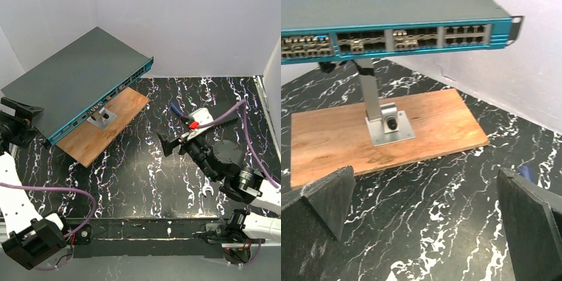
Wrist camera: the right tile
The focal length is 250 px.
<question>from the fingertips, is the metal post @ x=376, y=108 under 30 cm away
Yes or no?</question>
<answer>no</answer>
